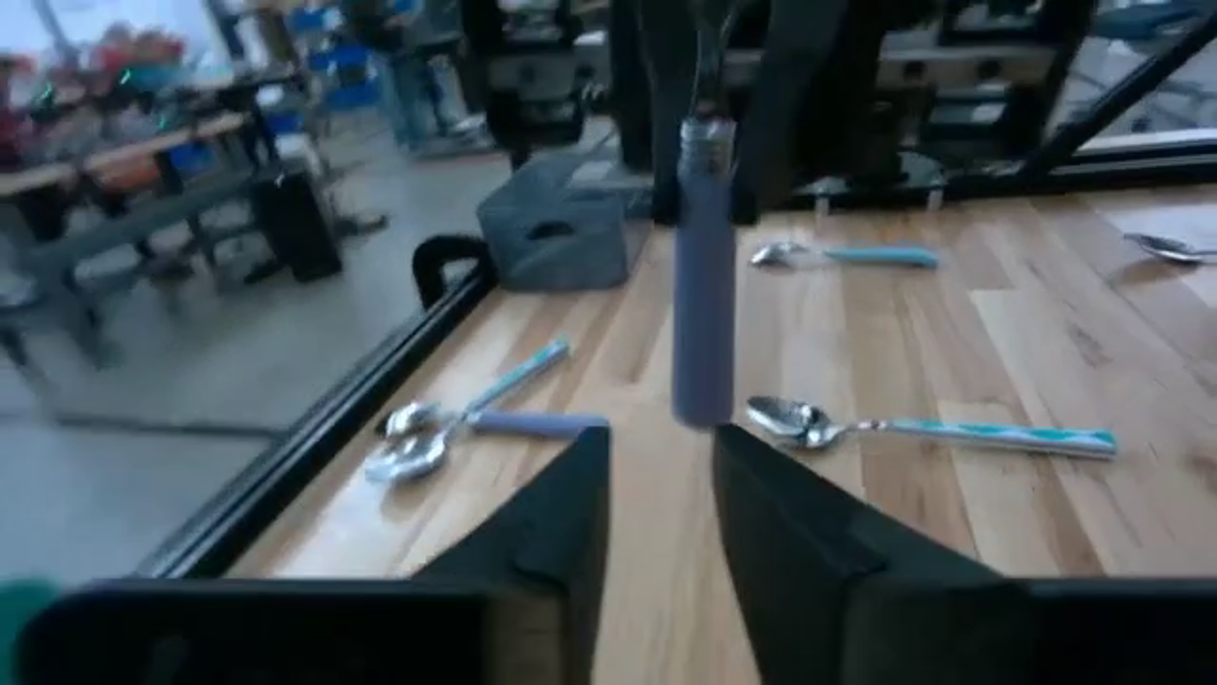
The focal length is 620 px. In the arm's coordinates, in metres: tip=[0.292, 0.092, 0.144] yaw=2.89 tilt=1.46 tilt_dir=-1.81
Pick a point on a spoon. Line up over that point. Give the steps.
Spoon: pixel (795, 421)
Where the gripper would land: below the picture
Gap right in the picture: about 0.070 m
Gap up in the picture: about 0.194 m
Picture right, in the arm's axes = (cos(yaw), sin(yaw)) = (cos(2.89), sin(2.89)) = (-0.969, 0.249)
Picture up, in the arm's axes = (-sin(yaw), cos(yaw)) = (-0.249, -0.969)
Move = gap right * picture right + gap up * picture up = 0.070 * (-0.969, 0.249) + 0.194 * (-0.249, -0.969) = (-0.116, -0.171) m
Goal = tip + move = (0.292, 0.092) + (-0.116, -0.171) = (0.176, -0.079) m
Length of the move = sqrt((-0.116)^2 + (-0.171)^2) = 0.207 m
Lined up to begin with (within 0.02 m)? 0.207 >= 0.02, so no
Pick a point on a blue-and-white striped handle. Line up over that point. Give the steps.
Blue-and-white striped handle: pixel (1062, 440)
Where the gripper would land: below the picture
Gap right in the picture: about 0.190 m
Gap up in the picture: about 0.159 m
Picture right, in the arm's axes = (cos(yaw), sin(yaw)) = (cos(2.89), sin(2.89)) = (-0.969, 0.249)
Picture up, in the arm's axes = (-sin(yaw), cos(yaw)) = (-0.249, -0.969)
Move = gap right * picture right + gap up * picture up = 0.190 * (-0.969, 0.249) + 0.159 * (-0.249, -0.969) = (-0.224, -0.107) m
Goal = tip + move = (0.292, 0.092) + (-0.224, -0.107) = (0.068, -0.015) m
Length of the move = sqrt((-0.224)^2 + (-0.107)^2) = 0.248 m
Lined up to begin with (within 0.02 m)? 0.248 >= 0.02, so no
